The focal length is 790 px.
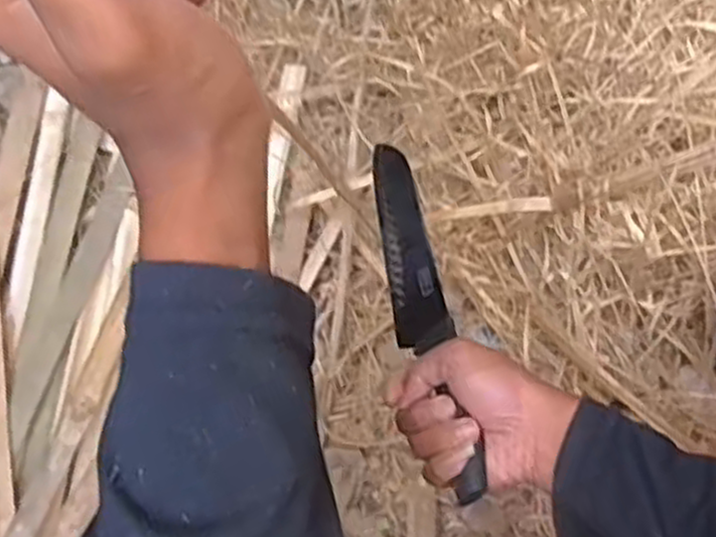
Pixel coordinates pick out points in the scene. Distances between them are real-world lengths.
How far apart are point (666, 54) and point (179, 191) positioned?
0.575 meters

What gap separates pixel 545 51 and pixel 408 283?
0.280 metres

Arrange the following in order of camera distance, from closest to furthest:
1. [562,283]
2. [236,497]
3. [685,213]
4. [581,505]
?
1. [236,497]
2. [581,505]
3. [685,213]
4. [562,283]

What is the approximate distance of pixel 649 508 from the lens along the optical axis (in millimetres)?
408

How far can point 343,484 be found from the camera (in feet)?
2.519

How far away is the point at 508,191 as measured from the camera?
2.489ft

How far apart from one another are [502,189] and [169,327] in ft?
1.820

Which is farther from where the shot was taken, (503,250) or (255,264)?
(503,250)

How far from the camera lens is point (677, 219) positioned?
2.144 feet

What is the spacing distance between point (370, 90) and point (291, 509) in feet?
1.906

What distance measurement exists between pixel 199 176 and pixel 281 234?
0.530 meters

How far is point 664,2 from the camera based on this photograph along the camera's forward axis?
27.27 inches

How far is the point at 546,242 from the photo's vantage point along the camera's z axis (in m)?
0.758

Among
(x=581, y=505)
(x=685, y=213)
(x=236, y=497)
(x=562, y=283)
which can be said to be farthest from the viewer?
(x=562, y=283)

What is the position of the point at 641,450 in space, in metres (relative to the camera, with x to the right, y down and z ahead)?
(0.156, 0.100, 0.424)

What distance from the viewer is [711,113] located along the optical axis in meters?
0.675

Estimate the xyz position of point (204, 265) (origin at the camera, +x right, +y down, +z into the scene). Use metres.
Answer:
(-0.048, -0.001, 0.257)

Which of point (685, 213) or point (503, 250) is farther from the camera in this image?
point (503, 250)

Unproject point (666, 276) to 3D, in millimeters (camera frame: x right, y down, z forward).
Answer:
(282, 7, 706)

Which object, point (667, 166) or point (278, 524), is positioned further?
point (667, 166)

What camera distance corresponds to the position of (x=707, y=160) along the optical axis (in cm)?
67.3

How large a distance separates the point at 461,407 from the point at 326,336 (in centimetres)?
31.7

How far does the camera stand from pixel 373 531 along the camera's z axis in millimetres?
766
